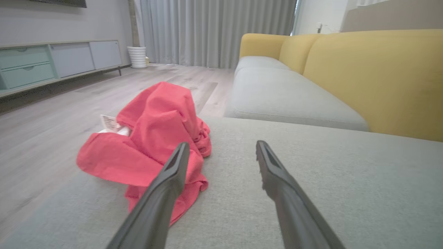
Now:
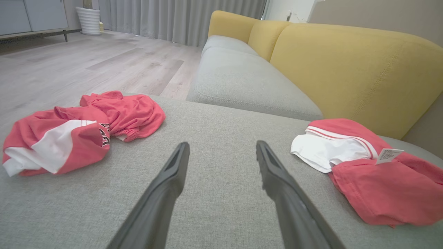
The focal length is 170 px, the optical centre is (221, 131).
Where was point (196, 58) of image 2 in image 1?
[229, 79]
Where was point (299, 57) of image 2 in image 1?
[334, 67]
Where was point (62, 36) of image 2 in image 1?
[117, 71]
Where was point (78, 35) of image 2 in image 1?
[129, 69]
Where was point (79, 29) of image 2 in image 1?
[130, 65]
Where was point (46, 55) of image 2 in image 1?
[106, 87]
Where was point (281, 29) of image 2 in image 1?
[312, 42]
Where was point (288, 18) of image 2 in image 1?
[318, 30]
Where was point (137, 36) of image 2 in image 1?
[177, 65]
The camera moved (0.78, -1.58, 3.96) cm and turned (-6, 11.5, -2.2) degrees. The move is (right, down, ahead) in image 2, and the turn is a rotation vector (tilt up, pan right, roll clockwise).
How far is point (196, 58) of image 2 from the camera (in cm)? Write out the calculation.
Same point in image 1: (229, 79)
Lens distortion: small
Corrected for the turn = (229, 79) rotated by (6, -11.5, 2.2) degrees = (197, 58)
Parallax in x = 197 - 196 = 1 px, too small to triangulate
Depth ≈ 253.2 cm
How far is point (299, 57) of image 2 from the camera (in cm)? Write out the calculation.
Same point in image 1: (334, 67)
Lens distortion: small
Corrected for the turn = (334, 67) rotated by (6, -11.5, 2.2) degrees = (296, 57)
Parallax in x = 296 - 299 = -3 px, too small to triangulate
Depth ≈ 104.4 cm
